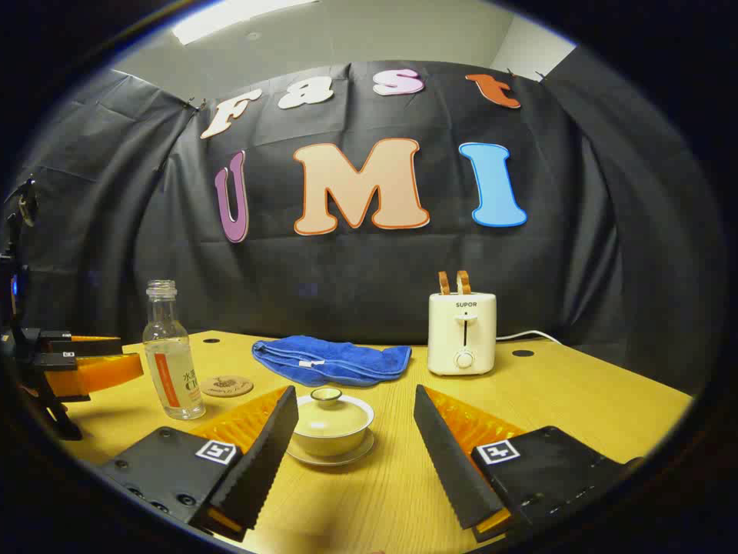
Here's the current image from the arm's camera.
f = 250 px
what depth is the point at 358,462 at Approx. 18.2 centimeters
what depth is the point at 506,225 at Approx. 63.5 centimeters
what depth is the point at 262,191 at Approx. 74.9 centimeters
